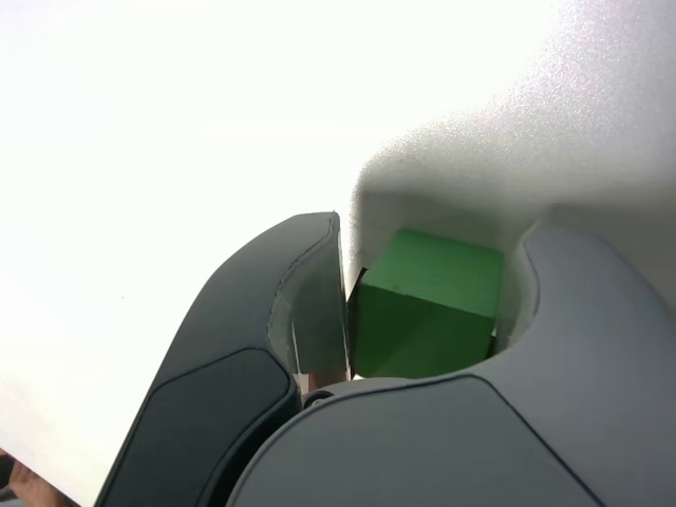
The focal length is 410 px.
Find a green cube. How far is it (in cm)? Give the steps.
Pixel: (429, 302)
Edges: (356, 298), (494, 321)
Size in pixels = √((494 - 356)² + (321 - 298)²) = 140 px
Physical size ≈ 3.9 cm
Depth = focal length × physical size / size in pixels = 410 × 3.9 / 140 = 11.4 cm
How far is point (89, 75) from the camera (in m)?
0.183
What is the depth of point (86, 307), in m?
0.284
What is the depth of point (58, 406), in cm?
39.9
